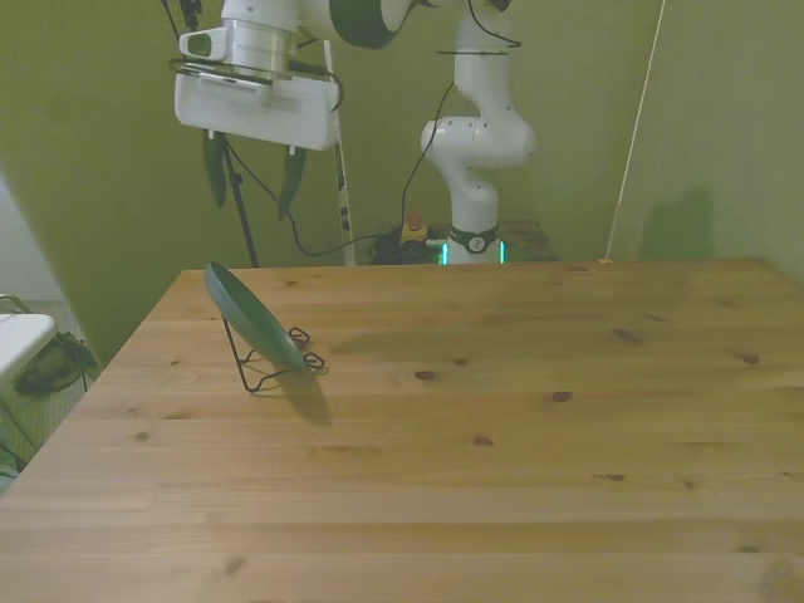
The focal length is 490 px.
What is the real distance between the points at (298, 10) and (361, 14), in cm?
9.4
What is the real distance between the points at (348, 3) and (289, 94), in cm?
12.0
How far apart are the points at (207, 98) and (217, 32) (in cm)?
8.0
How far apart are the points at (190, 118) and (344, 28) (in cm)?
22.2
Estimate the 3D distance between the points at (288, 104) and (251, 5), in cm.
10.6
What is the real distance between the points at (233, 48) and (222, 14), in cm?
3.7
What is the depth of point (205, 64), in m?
0.575
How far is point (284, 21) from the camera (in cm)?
55.3
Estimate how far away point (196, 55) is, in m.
0.569
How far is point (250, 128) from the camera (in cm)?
60.4
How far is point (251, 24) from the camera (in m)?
0.537
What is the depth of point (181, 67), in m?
0.583
